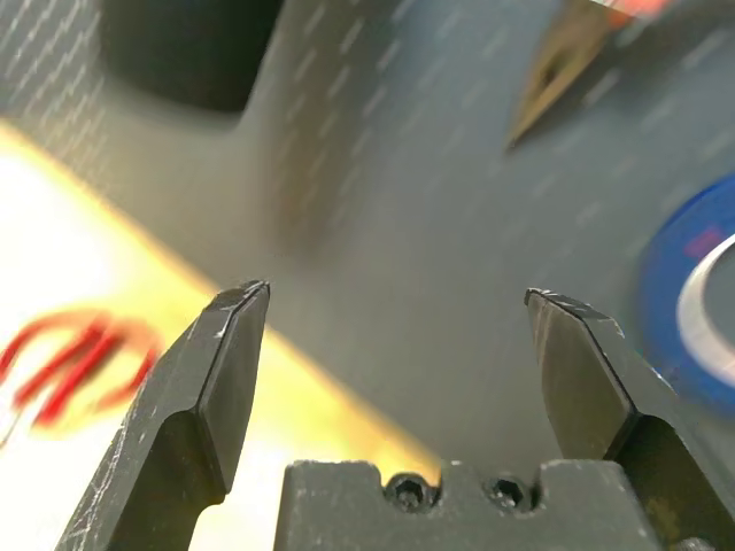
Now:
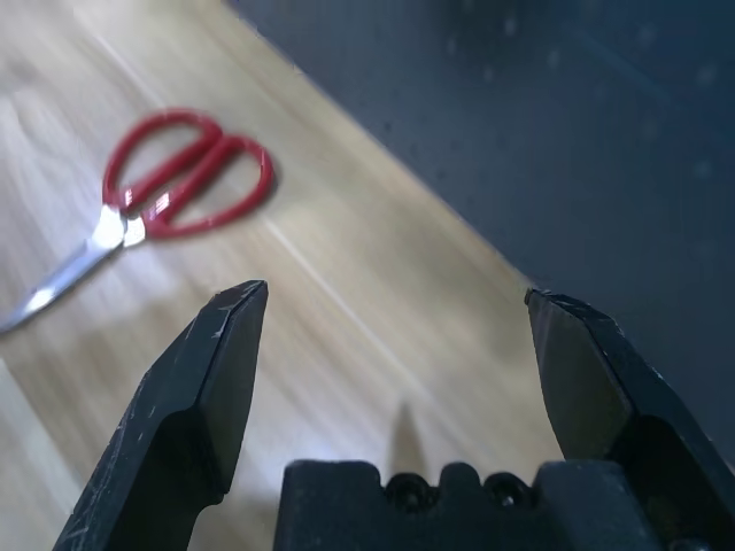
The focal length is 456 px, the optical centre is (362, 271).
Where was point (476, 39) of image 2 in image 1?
[307, 261]
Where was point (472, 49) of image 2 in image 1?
[306, 267]
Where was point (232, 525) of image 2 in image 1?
out of view
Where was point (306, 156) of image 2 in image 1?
hidden
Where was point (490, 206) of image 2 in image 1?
[336, 371]
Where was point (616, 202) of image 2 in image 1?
[413, 363]
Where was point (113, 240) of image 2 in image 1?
out of view
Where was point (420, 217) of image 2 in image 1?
[284, 385]
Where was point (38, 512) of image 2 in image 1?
out of view
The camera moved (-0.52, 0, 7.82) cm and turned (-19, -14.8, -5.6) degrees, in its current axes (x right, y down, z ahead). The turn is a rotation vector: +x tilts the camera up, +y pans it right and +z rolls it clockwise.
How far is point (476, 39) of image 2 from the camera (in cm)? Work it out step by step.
Match in image 1: (307, 261)
Lens distortion: small
Without the rotation = (307, 261) rotated by (19, 14.8, 5.6) degrees = (436, 102)
Disparity in y = 102 - 39 = 63 px
Pixels from centre = 102 - 271 = -169 px
Depth = (focal length · move down - pixels from centre · move ahead) / disparity = (456 · 0 - (-169) · 7.82) / 63 = (0 - (-1321.58)) / 63 = 1321.58 / 63 = 21.0 cm
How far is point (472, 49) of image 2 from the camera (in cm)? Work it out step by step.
Match in image 1: (306, 267)
Lens distortion: small
Without the rotation = (306, 267) rotated by (19, 14.8, 5.6) degrees = (434, 109)
Disparity in y = 109 - 49 = 60 px
Pixels from centre = 109 - 271 = -162 px
Depth = (focal length · move down - pixels from centre · move ahead) / disparity = (456 · 0 - (-162) · 7.82) / 60 = (0 - (-1266.84)) / 60 = 1266.84 / 60 = 21.1 cm
